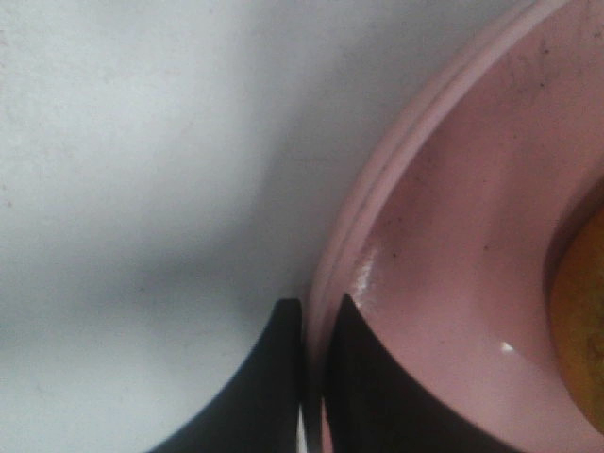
### Please give distance of the surface at (371, 242) from the single pink plate near (452, 236). (Unit: mm) Roughly is fine.
25mm

### Distance of the surface at (562, 411) from the lens? (Unit: mm) Roughly is fine.
158mm

### Straight-line distance, the surface at (599, 302) to the surface at (34, 368)? (Unit: mm) Roughly is fine.
146mm

